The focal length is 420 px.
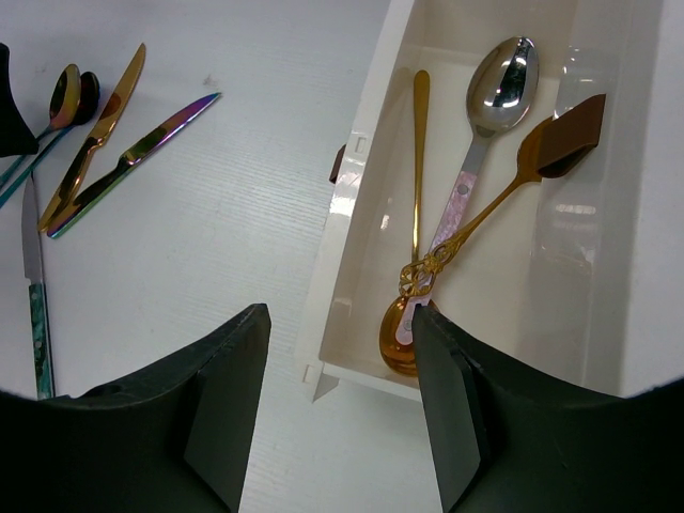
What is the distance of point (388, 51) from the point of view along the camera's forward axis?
9.32 inches

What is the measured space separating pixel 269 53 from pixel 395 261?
26.9 centimetres

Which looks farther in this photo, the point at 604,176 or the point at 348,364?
the point at 348,364

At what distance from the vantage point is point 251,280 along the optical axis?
37.3 cm

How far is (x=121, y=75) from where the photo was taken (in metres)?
0.433

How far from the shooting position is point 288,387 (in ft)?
1.153

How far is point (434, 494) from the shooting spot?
32.1 centimetres

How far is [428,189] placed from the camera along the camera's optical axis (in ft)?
0.924

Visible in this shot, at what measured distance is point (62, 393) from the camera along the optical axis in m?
0.377

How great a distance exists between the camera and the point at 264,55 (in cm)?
41.5

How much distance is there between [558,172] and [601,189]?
4.1 cm

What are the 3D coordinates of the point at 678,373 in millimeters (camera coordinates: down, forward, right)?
(27, 94, 77)

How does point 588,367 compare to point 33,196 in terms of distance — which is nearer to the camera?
point 588,367

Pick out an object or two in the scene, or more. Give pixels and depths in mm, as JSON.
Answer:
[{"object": "cream drawer", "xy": [358, 192], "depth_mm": 225}, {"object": "silver spoon", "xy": [500, 86], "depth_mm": 264}, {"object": "gold knife", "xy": [102, 128], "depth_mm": 422}, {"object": "iridescent knife", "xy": [150, 150], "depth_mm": 412}]

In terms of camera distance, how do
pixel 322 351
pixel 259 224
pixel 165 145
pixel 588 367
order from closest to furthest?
pixel 588 367, pixel 322 351, pixel 259 224, pixel 165 145

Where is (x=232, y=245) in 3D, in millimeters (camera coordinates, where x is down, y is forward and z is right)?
(-9, 382, -96)

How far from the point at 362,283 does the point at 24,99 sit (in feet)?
1.414

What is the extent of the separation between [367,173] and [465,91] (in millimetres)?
116
